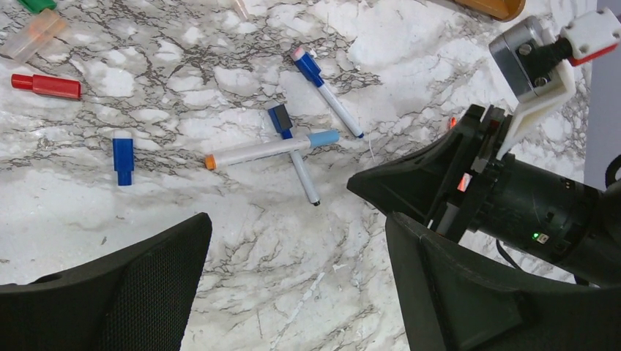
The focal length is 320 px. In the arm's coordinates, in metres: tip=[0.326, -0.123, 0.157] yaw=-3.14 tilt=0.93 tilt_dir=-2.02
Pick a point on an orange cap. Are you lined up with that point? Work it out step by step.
Orange cap: at (210, 161)
Where the gripper would land if lowered straight down: (217, 191)
Error right in the image ≈ -0.007 m
Error up in the image ≈ 0.026 m
Image right, in the arm's axes = (cos(yaw), sin(yaw)) = (cos(-3.14), sin(-3.14)) = (-1.000, -0.002)
Image up, in the arm's axes = (-sin(yaw), cos(yaw)) = (0.002, -1.000)
Move = error right × image right + error up × image up = -0.007 × (-1.000, -0.002) + 0.026 × (0.002, -1.000) = (0.007, -0.026) m
Goal = tip + move = (0.326, -0.123) + (0.007, -0.026) = (0.333, -0.149) m
Distance to move = √(0.007² + (-0.026)²) = 0.027 m
Lined up (within 0.02 m)? 0.027 ≥ 0.02, so no
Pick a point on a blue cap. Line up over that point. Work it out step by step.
Blue cap: at (121, 139)
Where the gripper would land if lowered straight down: (217, 191)
Error right in the image ≈ -0.070 m
Error up in the image ≈ 0.042 m
Image right, in the arm's axes = (cos(yaw), sin(yaw)) = (cos(-3.14), sin(-3.14)) = (-1.000, -0.002)
Image up, in the arm's axes = (-sin(yaw), cos(yaw)) = (0.002, -1.000)
Move = error right × image right + error up × image up = -0.070 × (-1.000, -0.002) + 0.042 × (0.002, -1.000) = (0.070, -0.042) m
Goal = tip + move = (0.326, -0.123) + (0.070, -0.042) = (0.396, -0.165) m
Distance to move = √(0.070² + (-0.042)²) = 0.082 m
Lined up before the move (within 0.02 m)? 0.082 ≥ 0.02, so no
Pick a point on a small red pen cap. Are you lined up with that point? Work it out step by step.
Small red pen cap: at (46, 85)
Where the gripper would land if lowered straight down: (217, 191)
Error right in the image ≈ -0.111 m
Error up in the image ≈ 0.075 m
Image right, in the arm's axes = (cos(yaw), sin(yaw)) = (cos(-3.14), sin(-3.14)) = (-1.000, -0.002)
Image up, in the arm's axes = (-sin(yaw), cos(yaw)) = (0.002, -1.000)
Move = error right × image right + error up × image up = -0.111 × (-1.000, -0.002) + 0.075 × (0.002, -1.000) = (0.111, -0.075) m
Goal = tip + move = (0.326, -0.123) + (0.111, -0.075) = (0.437, -0.198) m
Distance to move = √(0.111² + (-0.075)²) = 0.134 m
Lined up (within 0.02 m)? 0.134 ≥ 0.02, so no
